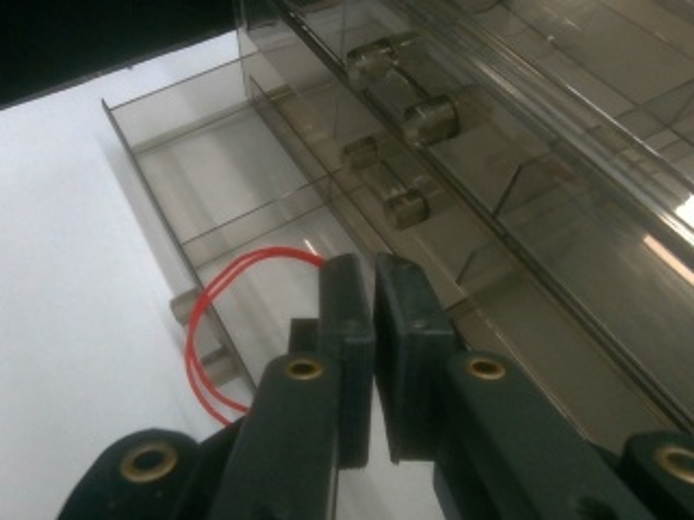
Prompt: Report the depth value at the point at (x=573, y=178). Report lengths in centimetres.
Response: ~9.7 cm

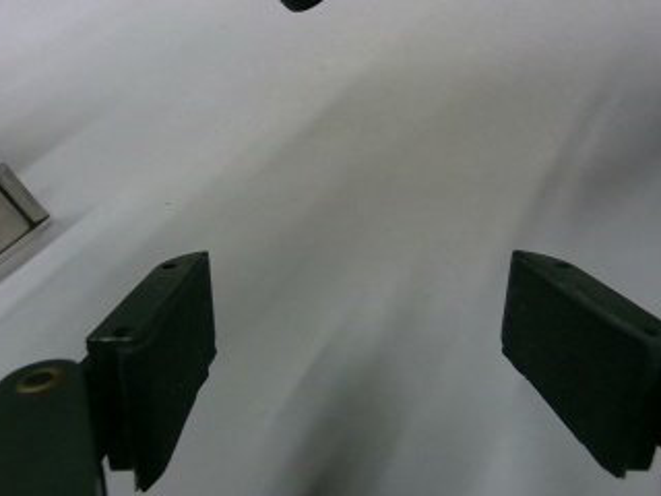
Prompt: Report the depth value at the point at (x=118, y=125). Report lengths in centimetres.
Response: ~21.6 cm

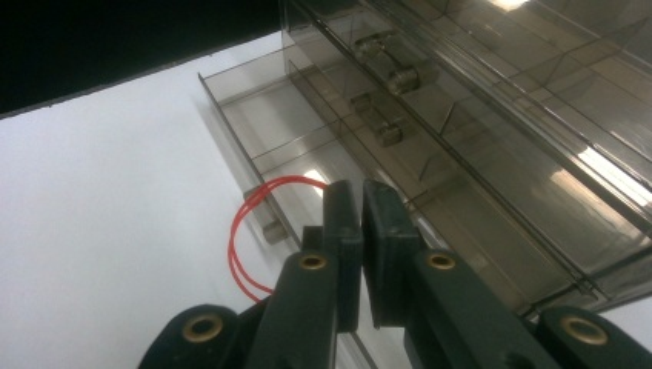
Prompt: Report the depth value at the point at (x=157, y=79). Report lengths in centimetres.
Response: ~27.1 cm

